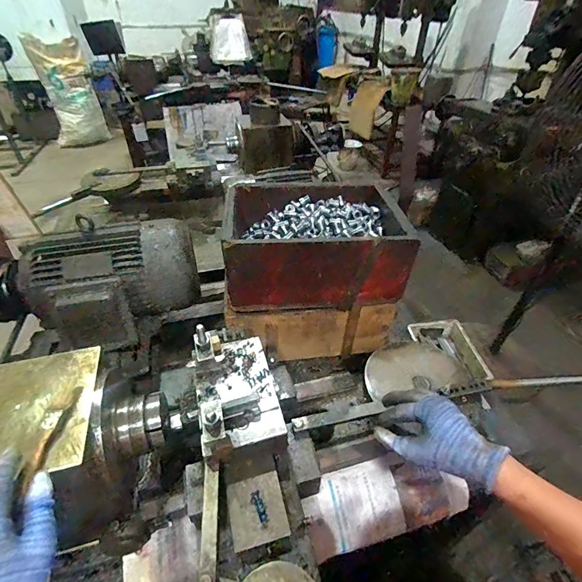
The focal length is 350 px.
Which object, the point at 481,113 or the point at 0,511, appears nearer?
the point at 0,511

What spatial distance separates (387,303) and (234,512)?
1.512 feet

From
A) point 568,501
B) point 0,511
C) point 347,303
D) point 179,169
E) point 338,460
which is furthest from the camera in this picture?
point 179,169

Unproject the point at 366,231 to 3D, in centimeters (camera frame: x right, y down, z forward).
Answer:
(15.5, -12.3, 71.6)

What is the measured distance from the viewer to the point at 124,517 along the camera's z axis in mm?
455

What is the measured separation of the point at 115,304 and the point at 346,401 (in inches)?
17.19

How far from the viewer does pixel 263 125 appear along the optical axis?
125.8cm

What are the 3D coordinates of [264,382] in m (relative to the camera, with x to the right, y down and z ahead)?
(-0.040, 0.137, 0.525)

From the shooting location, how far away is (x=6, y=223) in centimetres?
79.1

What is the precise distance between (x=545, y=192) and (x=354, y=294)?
1297 millimetres

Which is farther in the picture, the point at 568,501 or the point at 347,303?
the point at 347,303

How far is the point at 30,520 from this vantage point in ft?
0.950

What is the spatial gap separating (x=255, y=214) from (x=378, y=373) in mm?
427

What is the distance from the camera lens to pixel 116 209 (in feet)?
4.296

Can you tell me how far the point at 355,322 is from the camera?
2.407 ft

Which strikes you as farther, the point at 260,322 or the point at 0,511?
the point at 260,322

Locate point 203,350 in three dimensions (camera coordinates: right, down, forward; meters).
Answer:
(-0.130, 0.089, 0.517)

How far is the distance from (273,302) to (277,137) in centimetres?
80.6

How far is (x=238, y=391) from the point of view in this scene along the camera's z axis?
514mm

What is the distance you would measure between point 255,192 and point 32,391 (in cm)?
54.4

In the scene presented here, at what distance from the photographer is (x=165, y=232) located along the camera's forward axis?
0.691m

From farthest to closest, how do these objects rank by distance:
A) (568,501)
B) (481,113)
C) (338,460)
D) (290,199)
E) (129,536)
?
(481,113) > (290,199) > (338,460) > (129,536) > (568,501)

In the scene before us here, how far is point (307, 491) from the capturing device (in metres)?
0.482
